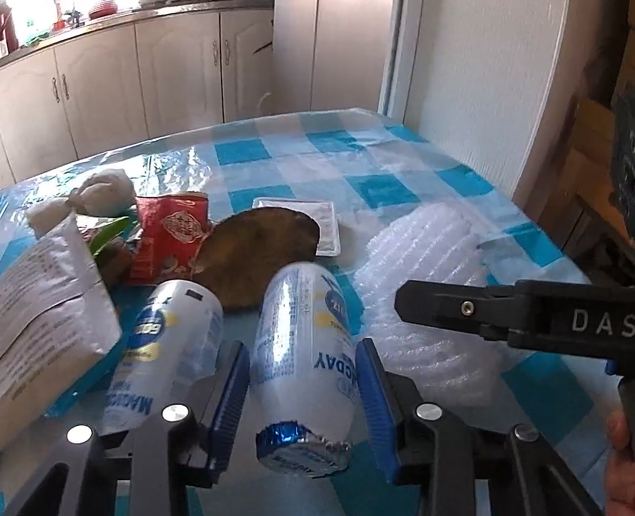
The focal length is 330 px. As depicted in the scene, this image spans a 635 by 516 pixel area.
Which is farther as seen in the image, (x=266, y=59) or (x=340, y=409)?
(x=266, y=59)

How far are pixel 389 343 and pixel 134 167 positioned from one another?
12.26 inches

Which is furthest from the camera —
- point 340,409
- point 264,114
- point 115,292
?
point 264,114

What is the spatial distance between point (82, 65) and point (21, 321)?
1.615 meters

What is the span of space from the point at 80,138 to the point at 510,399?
183.1 cm

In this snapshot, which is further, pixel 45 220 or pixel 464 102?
pixel 464 102

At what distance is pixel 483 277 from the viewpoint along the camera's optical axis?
0.464 feet

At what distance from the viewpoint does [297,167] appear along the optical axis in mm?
322

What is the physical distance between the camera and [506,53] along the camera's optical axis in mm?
265

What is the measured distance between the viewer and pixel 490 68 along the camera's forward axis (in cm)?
29.1

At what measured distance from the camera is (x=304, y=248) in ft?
0.630

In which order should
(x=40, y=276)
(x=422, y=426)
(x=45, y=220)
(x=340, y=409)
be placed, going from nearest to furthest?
(x=422, y=426), (x=340, y=409), (x=40, y=276), (x=45, y=220)

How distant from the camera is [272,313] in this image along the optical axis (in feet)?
0.441

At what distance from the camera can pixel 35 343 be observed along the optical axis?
0.329ft

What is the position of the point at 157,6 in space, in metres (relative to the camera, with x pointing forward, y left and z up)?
(1.256, 0.840, 1.371)

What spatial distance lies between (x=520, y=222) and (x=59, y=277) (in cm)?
36.1

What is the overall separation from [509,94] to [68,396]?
43.5cm

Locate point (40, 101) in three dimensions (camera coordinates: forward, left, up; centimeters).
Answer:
(103.1, 129.8, 75.7)

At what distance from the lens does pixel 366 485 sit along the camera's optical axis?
11.6 cm

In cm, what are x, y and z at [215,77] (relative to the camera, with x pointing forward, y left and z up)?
(142.5, 49.5, 90.1)

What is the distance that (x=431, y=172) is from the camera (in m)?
0.341

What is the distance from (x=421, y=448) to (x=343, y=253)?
168mm
